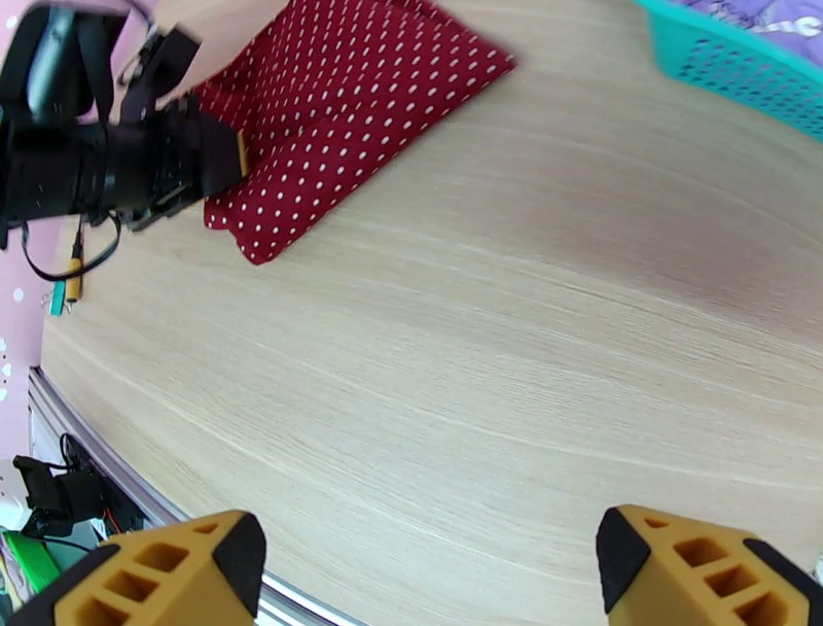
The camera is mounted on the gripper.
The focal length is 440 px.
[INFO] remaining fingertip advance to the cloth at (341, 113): 257 millimeters
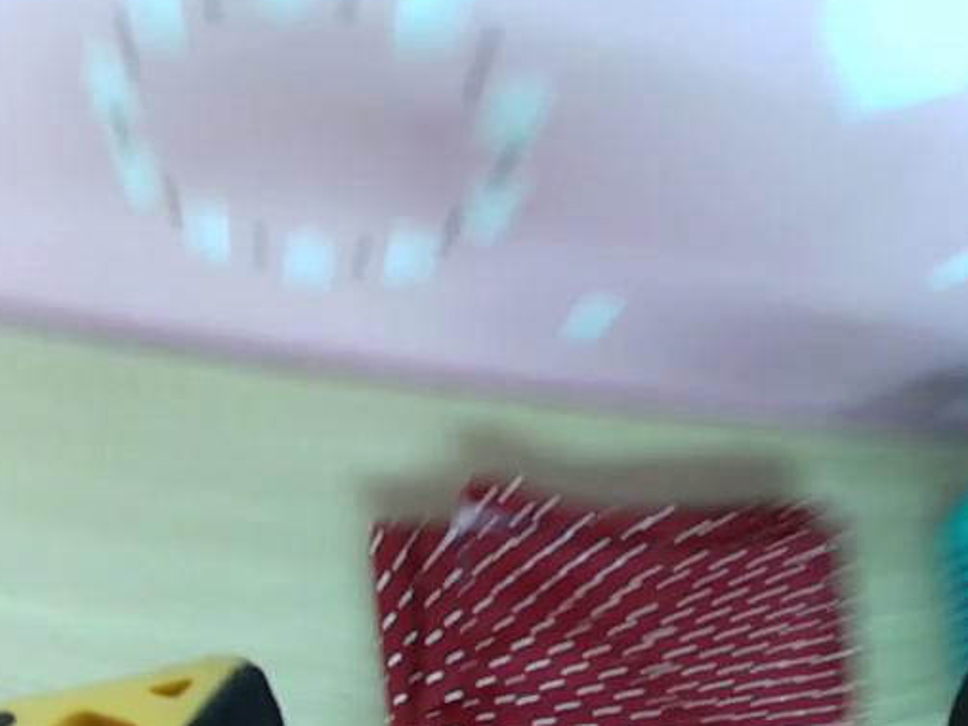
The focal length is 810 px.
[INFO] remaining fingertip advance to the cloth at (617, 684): 155 millimeters
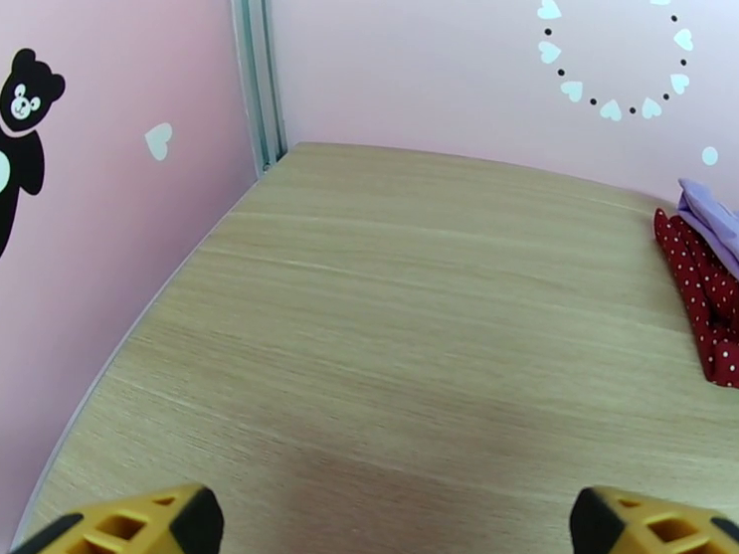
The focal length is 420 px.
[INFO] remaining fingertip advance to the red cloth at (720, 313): 133 millimeters
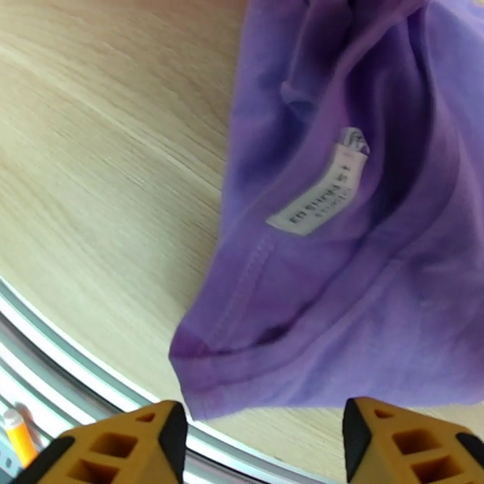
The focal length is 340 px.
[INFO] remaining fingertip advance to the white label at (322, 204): 38 millimeters
